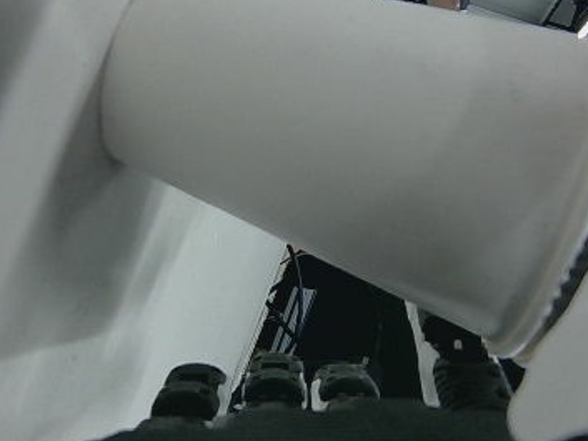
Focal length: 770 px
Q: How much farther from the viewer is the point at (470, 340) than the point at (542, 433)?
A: The gap is 3.1 in.
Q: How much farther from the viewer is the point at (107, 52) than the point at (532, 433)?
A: The gap is 3.3 in.
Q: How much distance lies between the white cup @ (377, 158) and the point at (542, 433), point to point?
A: Somewhere around 2.9 in.
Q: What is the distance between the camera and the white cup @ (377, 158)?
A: The white cup @ (377, 158) sits about 5.8 in away.
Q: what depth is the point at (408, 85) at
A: It's about 5.8 in away.
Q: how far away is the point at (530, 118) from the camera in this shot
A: It's roughly 5.5 in from the lens.
